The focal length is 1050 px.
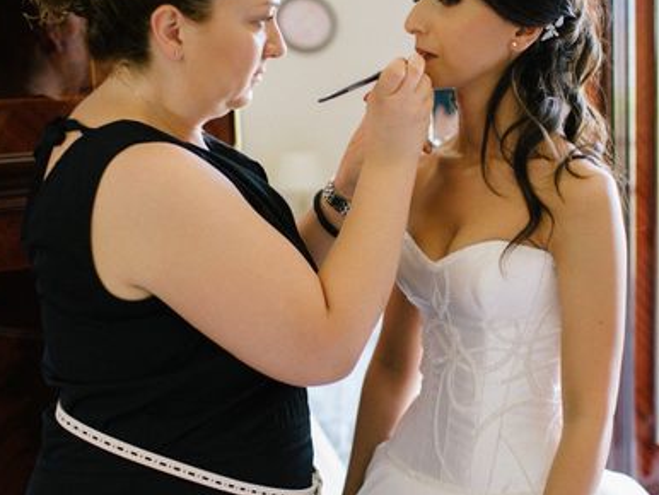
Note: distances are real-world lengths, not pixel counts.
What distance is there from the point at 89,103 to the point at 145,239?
0.71ft

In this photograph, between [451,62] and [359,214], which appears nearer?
[359,214]

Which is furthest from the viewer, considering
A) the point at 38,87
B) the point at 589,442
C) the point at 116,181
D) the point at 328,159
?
the point at 328,159

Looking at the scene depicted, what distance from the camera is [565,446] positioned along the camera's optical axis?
4.15 ft

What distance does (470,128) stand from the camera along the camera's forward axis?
145cm

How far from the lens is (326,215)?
1409 millimetres

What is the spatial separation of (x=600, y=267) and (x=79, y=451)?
644mm

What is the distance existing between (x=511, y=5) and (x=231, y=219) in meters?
0.50

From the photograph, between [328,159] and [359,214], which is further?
[328,159]

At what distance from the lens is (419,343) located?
1595 mm

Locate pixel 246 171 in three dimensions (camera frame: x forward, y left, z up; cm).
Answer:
(125, 10, 9)

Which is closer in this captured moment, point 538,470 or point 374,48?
point 538,470

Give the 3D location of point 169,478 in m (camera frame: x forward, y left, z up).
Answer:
(1.13, 0.17, -0.25)

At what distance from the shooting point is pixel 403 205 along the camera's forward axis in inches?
43.0

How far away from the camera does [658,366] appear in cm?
222

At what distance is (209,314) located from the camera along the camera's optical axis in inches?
40.6

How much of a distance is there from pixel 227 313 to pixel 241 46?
293 mm

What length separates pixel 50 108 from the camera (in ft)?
4.91

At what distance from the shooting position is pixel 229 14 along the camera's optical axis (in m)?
1.11

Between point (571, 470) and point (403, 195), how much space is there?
42 cm

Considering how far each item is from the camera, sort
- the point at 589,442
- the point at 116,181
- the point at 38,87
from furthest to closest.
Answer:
the point at 38,87, the point at 589,442, the point at 116,181

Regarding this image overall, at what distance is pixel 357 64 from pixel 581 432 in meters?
0.78

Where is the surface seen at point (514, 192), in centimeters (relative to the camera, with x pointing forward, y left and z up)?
(136, -24, 7)
